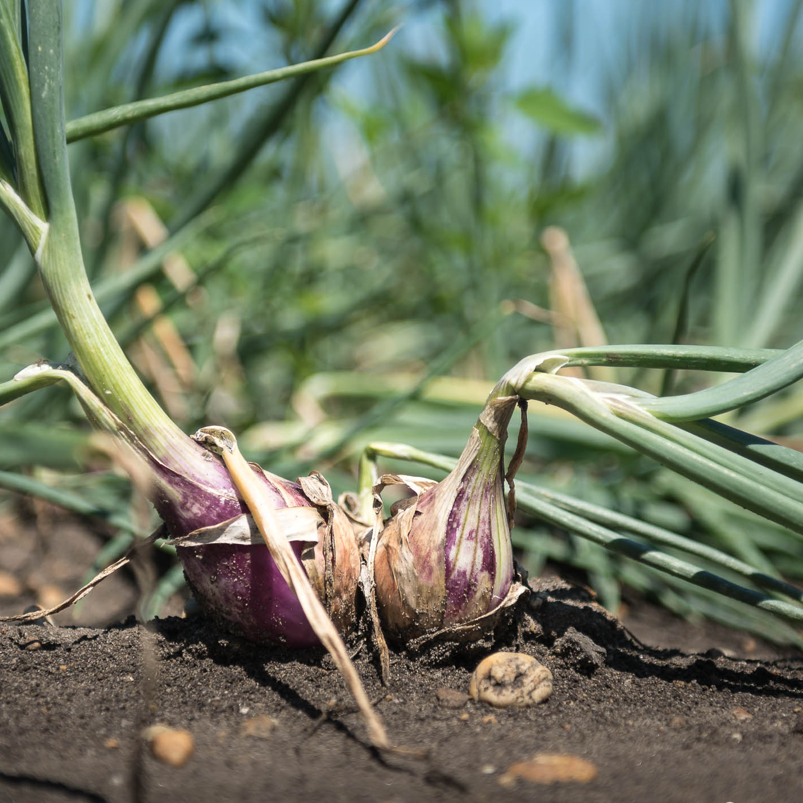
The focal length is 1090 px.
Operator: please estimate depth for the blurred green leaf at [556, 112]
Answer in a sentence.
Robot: It's 49 cm away.
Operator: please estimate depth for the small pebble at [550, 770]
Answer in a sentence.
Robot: It's 20 cm away.
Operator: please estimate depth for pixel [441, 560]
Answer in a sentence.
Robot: It's 23 cm away.
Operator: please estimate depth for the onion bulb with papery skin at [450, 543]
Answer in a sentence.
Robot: It's 23 cm away.
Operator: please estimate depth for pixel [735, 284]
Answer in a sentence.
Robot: It's 44 cm away.
